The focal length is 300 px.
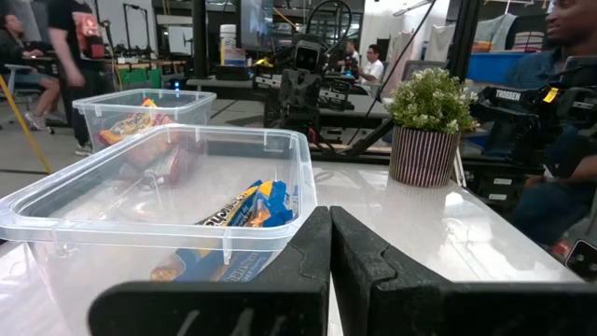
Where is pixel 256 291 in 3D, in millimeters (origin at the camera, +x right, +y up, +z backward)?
(-5, -14, -34)

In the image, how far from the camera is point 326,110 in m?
1.09

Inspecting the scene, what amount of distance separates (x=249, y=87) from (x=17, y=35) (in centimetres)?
385.8

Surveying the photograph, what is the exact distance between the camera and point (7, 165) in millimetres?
2741

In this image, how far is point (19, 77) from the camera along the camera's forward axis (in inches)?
140.23

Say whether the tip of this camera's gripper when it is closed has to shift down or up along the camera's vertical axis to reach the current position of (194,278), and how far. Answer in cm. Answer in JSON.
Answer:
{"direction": "down", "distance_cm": 4.1}

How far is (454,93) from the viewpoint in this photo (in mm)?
583

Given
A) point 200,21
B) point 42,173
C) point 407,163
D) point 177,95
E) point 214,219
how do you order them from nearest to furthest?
point 214,219 → point 407,163 → point 177,95 → point 200,21 → point 42,173

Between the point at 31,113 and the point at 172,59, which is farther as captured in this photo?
the point at 172,59

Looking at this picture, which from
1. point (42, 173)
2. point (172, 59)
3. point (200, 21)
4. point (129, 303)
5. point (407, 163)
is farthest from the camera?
point (172, 59)

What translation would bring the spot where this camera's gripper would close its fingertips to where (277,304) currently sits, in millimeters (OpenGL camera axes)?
(-13, 4, 75)

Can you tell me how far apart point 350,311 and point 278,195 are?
0.23 m

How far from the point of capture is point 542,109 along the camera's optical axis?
670mm

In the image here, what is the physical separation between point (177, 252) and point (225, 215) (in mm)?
134

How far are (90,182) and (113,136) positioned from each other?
1.069 ft

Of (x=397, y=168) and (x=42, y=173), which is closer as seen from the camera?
(x=397, y=168)

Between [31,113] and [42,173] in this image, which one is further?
[31,113]

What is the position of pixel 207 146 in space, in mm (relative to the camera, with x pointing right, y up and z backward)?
(-120, 32, -388)

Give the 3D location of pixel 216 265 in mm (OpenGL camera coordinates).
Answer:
(-46, -52, -166)

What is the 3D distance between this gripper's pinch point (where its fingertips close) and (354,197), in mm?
464

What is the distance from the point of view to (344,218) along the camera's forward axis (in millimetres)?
93

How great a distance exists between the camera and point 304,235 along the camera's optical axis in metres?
0.08

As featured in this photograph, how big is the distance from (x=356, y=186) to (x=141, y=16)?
16.477ft

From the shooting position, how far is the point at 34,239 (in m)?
0.15

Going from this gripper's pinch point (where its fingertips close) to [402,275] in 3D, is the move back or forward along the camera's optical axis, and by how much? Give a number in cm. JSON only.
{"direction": "back", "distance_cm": 5.0}

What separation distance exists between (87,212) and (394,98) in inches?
22.18

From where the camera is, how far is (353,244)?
7.4 cm
